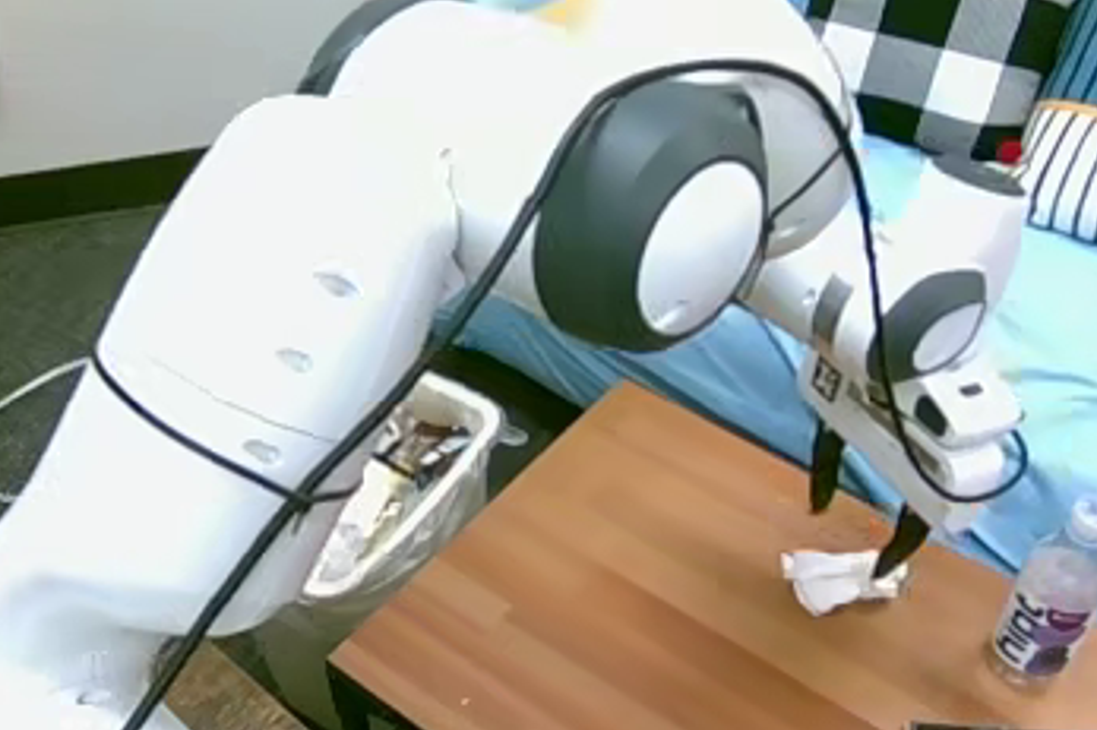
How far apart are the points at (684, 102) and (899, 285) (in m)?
0.371
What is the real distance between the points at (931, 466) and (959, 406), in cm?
6.0
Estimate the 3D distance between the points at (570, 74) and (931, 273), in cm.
40.1
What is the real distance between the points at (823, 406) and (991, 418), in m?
0.169
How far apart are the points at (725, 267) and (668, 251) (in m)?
0.029
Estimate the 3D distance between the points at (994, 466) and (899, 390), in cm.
8.7
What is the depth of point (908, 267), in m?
0.785
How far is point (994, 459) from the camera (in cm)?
88.9
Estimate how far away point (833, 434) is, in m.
1.028
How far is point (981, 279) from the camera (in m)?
0.811
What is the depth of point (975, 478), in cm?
88.7
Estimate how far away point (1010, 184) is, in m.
0.817
